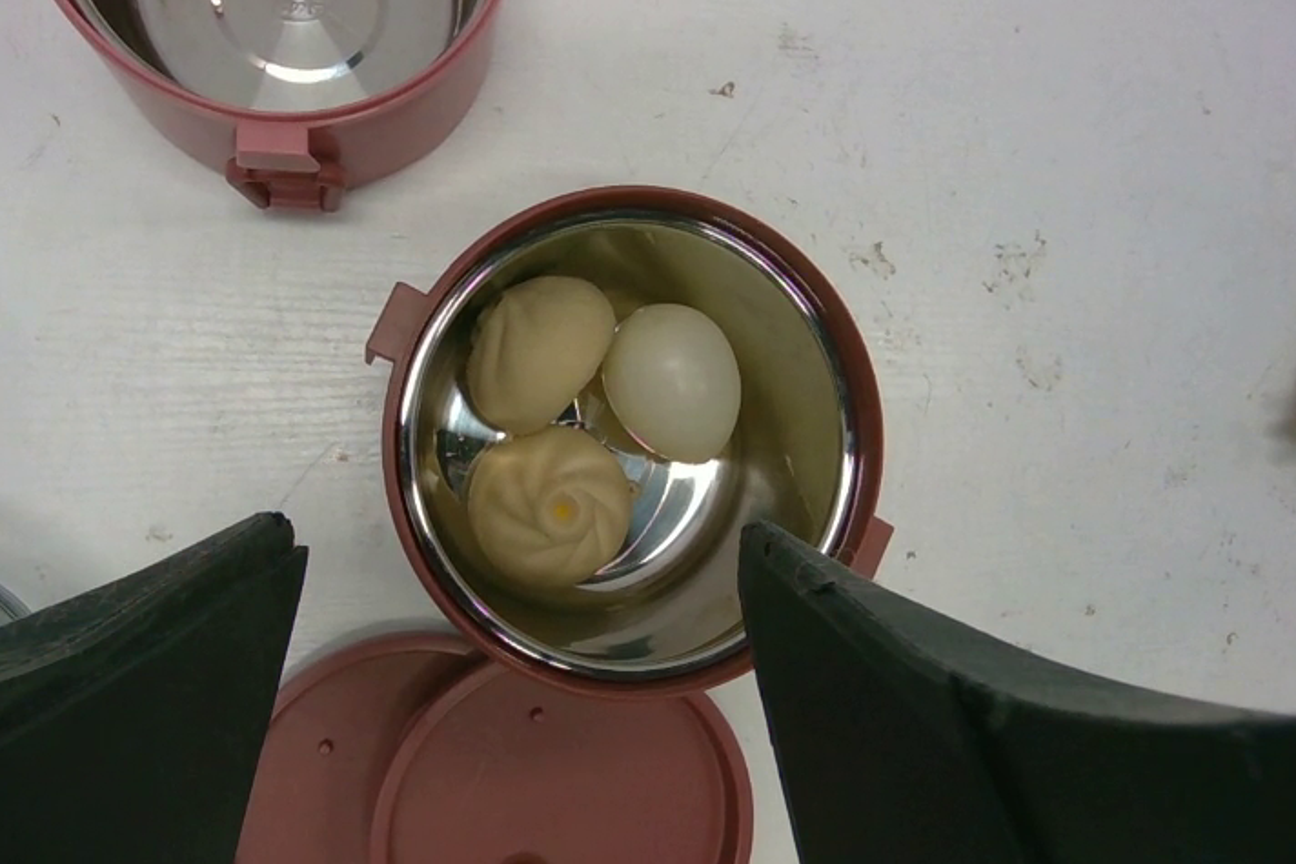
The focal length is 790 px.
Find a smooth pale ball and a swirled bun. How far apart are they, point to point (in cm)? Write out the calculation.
Smooth pale ball: pixel (672, 368), depth ≈ 27.0 cm
Swirled bun: pixel (548, 328), depth ≈ 25.1 cm
Difference across the image ≈ 4.4 cm
Depth difference = 27.0 - 25.1 = 1.9 cm
Total distance = √(difference across the image² + depth difference²) = √(4.4² + 1.9²) = 4.8 cm
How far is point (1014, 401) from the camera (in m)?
0.346
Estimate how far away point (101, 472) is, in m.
0.283
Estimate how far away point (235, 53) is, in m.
0.290
